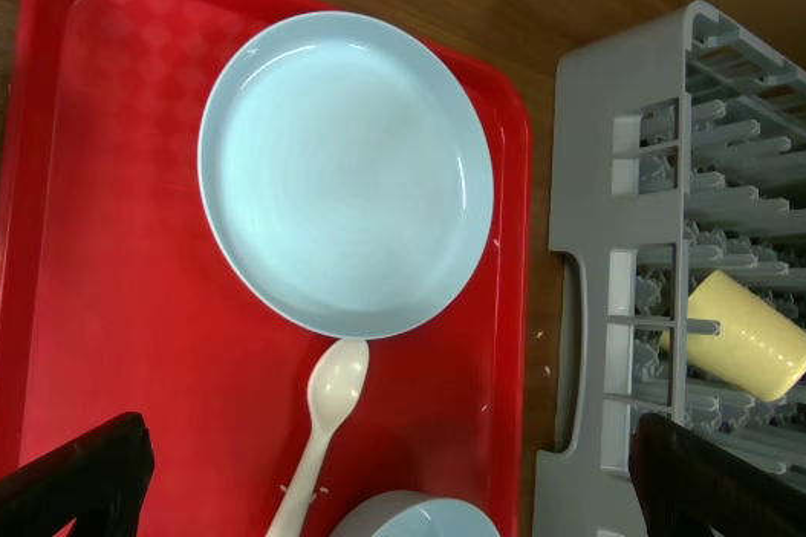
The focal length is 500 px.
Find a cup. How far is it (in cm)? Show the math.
Location: (759, 355)
Edges: (717, 377), (769, 305)
Size in pixels = √((769 - 717)² + (377 - 305)²) = 89 px
True size ≈ 6.3 cm
Depth = focal length · true size / size in pixels = 500 · 6.3 / 89 = 35.4 cm
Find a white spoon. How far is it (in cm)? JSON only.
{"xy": [338, 375], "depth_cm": 27.9}
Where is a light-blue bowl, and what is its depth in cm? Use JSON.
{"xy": [344, 170], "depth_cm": 29.4}
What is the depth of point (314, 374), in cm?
27.3
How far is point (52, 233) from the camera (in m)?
0.22
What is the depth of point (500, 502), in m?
0.34
